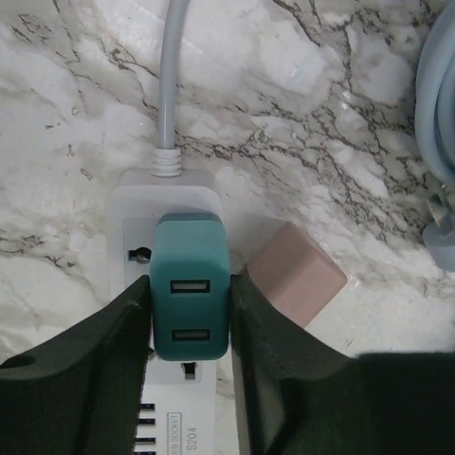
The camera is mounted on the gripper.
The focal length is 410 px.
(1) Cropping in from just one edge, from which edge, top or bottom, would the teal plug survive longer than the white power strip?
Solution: bottom
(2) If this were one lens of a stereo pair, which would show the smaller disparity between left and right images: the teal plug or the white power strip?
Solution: the white power strip
